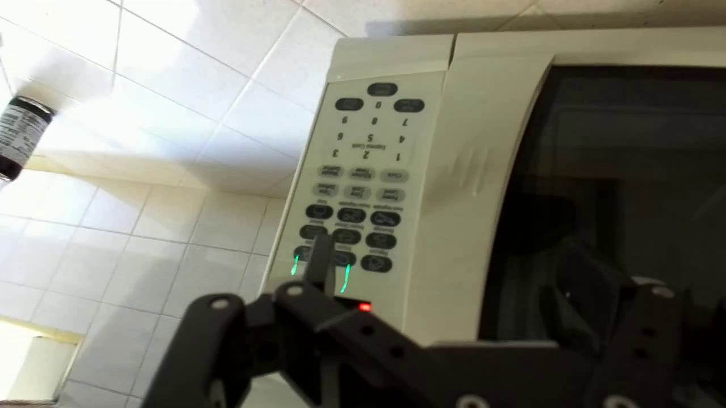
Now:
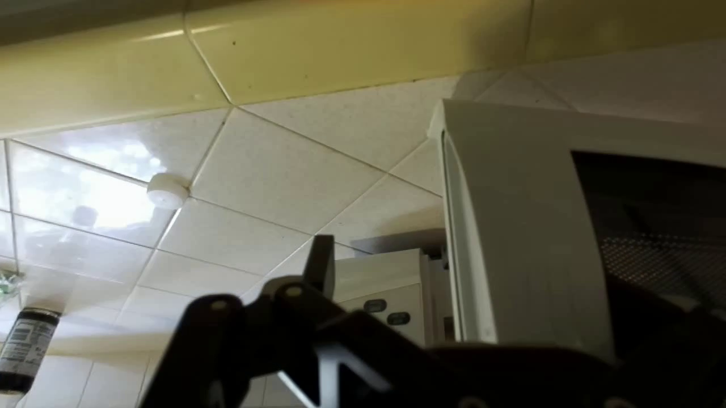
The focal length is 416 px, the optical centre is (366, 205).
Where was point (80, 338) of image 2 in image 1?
[81, 153]
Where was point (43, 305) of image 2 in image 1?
[33, 95]
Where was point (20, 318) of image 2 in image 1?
[10, 104]
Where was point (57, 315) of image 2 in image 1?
[49, 111]
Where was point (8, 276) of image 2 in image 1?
out of view
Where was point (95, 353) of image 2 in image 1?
[98, 179]
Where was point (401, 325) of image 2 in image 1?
[410, 113]
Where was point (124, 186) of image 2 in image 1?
out of view
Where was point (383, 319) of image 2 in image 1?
[388, 106]
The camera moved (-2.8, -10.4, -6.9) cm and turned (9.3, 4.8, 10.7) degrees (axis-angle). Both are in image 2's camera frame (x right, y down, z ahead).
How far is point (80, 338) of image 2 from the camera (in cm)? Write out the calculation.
In image 1: (81, 153)
Lens distortion: small
With the camera's turn undone = (81, 153) rotated by (-9.3, -4.8, -10.7) degrees = (27, 280)
Shift in y = 280 - 338 = -58 px
Pixels from centre = 280 - 205 = 75 px
Depth = (focal length × move down - pixels from centre × move ahead) / shift = (416 × (-10.4) - 75 × (-6.9)) / (-58) = (-4326.4 - (-517.5)) / (-58) = -3808.9 / (-58) = 65.7 cm
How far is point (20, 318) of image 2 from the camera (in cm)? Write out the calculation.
In image 1: (10, 104)
Lens distortion: small
With the camera's turn undone = (10, 104) rotated by (-9.3, -4.8, -10.7) degrees = (-57, 243)
Shift in x = -57 - 20 = -77 px
Pixels from centre = -57 - 366 = -423 px
Depth = (focal length × move right - pixels from centre × move ahead) / shift = (416 × (-2.8) - (-423) × (-6.9)) / (-77) = (-1164.8 - 2918.7) / (-77) = -4083.5 / (-77) = 53.0 cm
